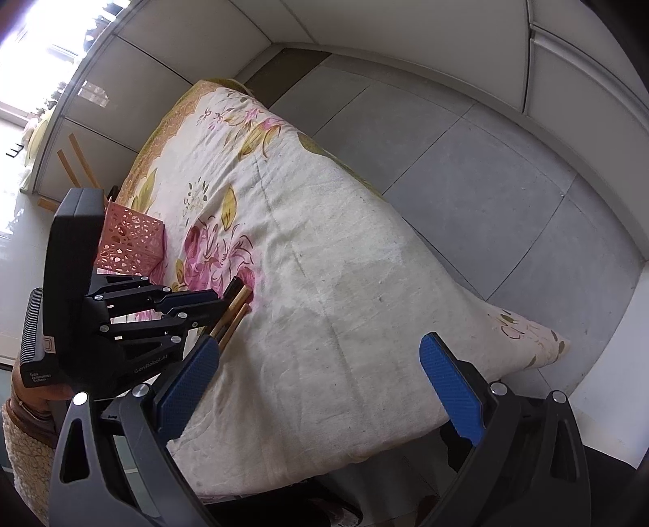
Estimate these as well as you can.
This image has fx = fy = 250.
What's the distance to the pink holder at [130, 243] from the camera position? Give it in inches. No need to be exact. 10in.
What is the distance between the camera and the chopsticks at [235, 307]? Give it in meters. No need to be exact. 0.20m.
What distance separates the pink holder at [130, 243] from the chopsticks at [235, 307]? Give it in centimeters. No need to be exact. 20cm.
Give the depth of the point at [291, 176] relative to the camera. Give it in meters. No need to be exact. 0.20m.
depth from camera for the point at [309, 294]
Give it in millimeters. 169mm.
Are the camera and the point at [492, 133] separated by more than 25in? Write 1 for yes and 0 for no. 0
